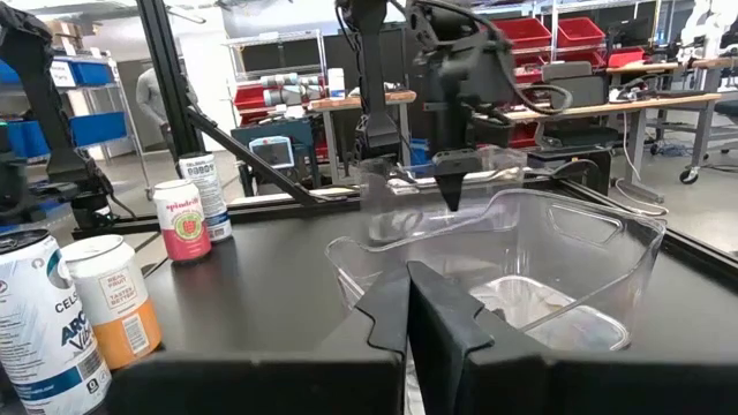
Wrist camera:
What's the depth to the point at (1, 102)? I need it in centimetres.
274.8 centimetres
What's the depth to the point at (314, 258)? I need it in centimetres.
57.5 centimetres
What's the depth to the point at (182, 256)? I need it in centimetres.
60.0 centimetres
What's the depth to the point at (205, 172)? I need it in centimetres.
65.2 centimetres
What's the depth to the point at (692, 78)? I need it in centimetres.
300.7 centimetres
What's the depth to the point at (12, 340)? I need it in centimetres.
28.1 centimetres
